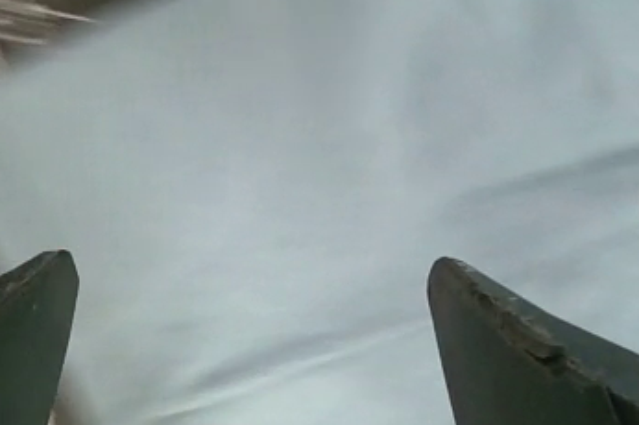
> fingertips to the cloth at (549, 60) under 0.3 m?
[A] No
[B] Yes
[B]
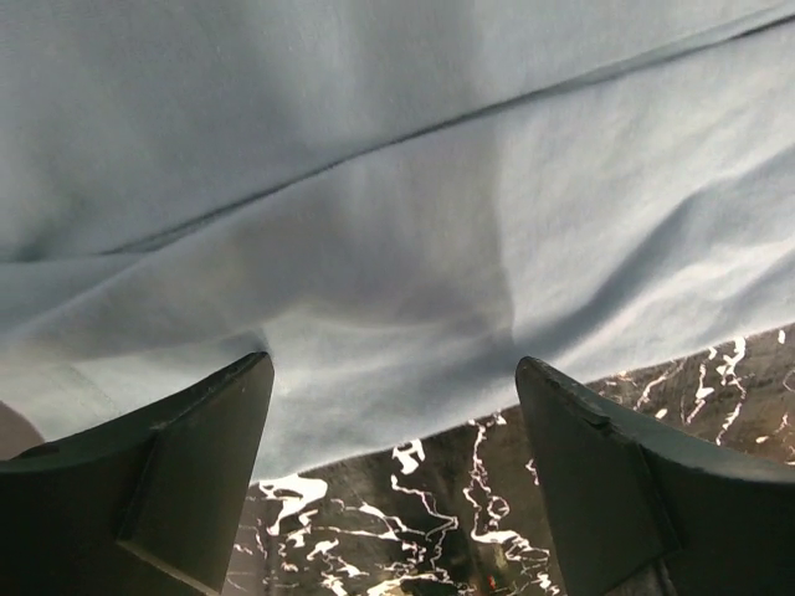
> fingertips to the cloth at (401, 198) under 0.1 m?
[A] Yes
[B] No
[A]
